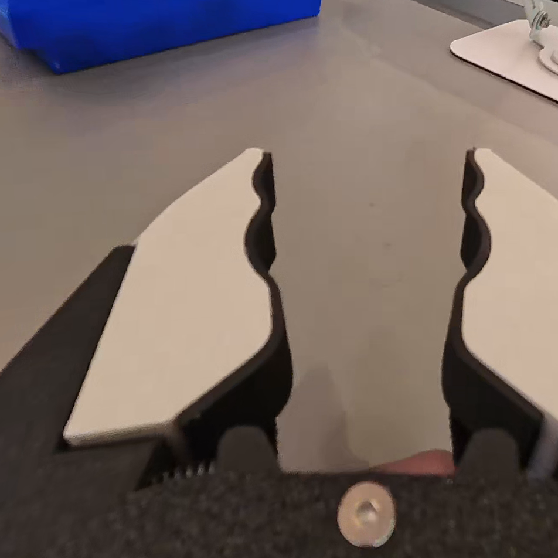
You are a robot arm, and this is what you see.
[request] Is the surface at <388, 125> nearer the camera than the surface at <222, 36> is?
[reply] yes
[request] Which is more close to camera, the surface at <70, 86> or the surface at <14, 414>?
[reply] the surface at <14, 414>
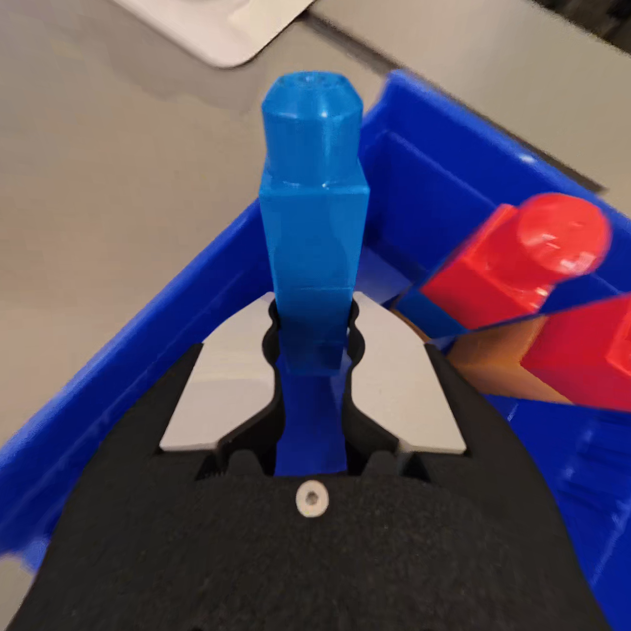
[request] Is the surface at <602, 448> nearer the camera than the surface at <601, 362> is?
[reply] no
[request] Which is more close to camera, the surface at <366, 120> or the surface at <616, 320>?
[reply] the surface at <616, 320>
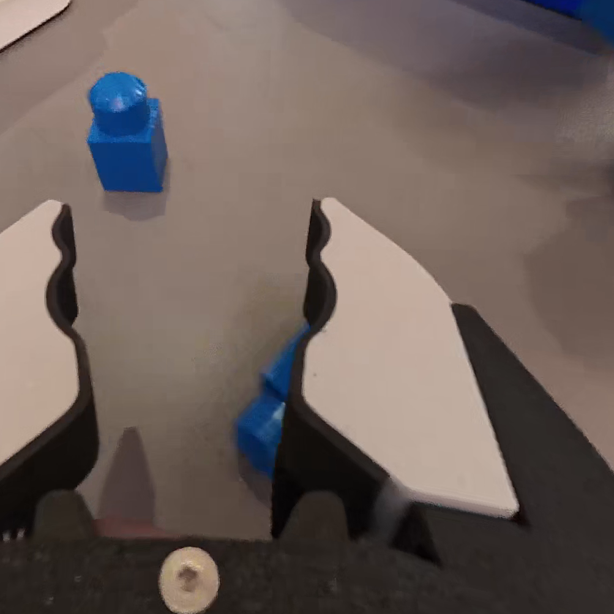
[request] Is the surface at <547, 18> nearer the camera than the surface at <391, 501> is?
[reply] no
[request] Which is more close to camera, the surface at <603, 575> or the surface at <202, 512>?
[reply] the surface at <603, 575>
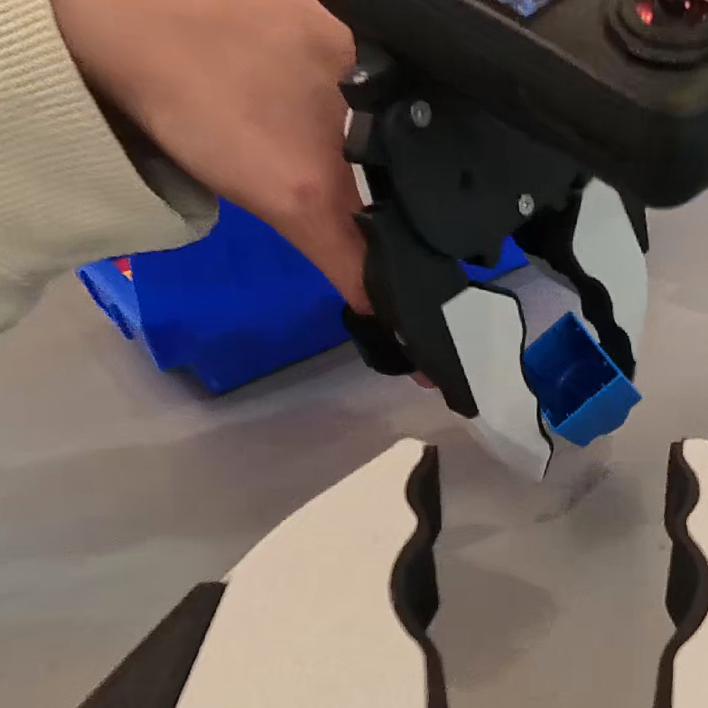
[request] Is the surface at <160, 628> nearer the camera than the surface at <443, 479> is?
[reply] yes
[request] Which is more close to camera, the surface at <203, 618> or the surface at <61, 434>?
[reply] the surface at <203, 618>
